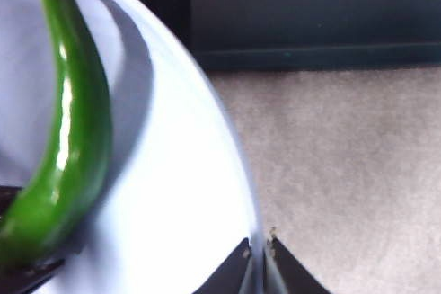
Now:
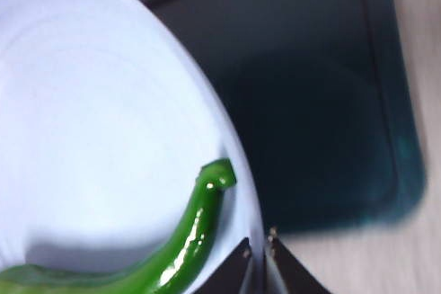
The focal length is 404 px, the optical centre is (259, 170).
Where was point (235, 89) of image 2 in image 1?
out of view
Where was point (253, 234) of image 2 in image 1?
moved
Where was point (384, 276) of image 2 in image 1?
out of view
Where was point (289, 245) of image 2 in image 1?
[394, 78]
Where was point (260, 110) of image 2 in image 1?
out of view
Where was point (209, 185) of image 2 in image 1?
moved
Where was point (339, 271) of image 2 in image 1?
out of view
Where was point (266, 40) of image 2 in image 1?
out of view
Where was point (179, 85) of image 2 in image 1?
out of view
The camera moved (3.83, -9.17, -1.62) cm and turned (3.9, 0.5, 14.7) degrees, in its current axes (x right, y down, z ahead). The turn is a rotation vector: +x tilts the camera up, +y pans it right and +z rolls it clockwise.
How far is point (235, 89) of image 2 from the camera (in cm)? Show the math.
In image 1: out of view, so can't triangulate
Estimated depth: about 23.1 cm
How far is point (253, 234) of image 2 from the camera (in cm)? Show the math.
In image 1: it moved, so can't triangulate
Estimated depth: about 12.0 cm
